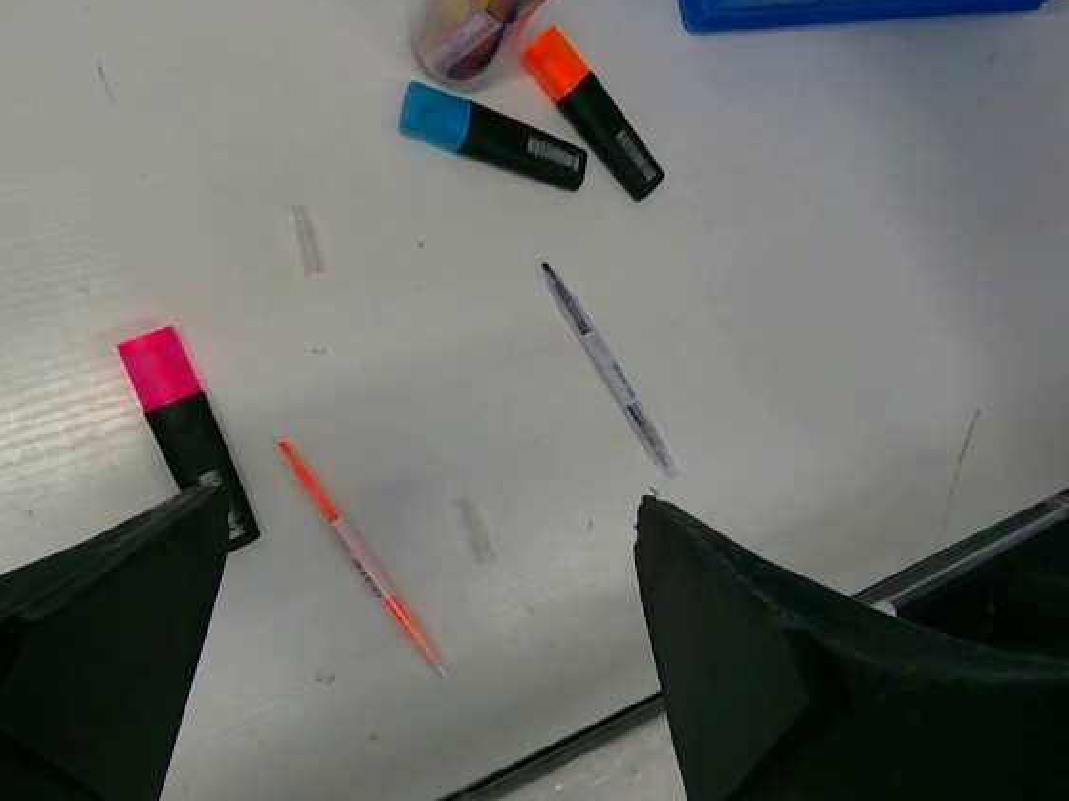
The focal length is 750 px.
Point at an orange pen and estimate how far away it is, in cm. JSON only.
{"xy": [362, 557], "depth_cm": 37.3}
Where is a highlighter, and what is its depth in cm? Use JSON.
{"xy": [553, 60], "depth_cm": 40.3}
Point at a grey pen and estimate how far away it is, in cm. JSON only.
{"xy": [568, 304], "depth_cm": 41.6}
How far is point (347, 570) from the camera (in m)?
0.373
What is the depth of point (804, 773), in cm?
7.6
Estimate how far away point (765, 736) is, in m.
0.085
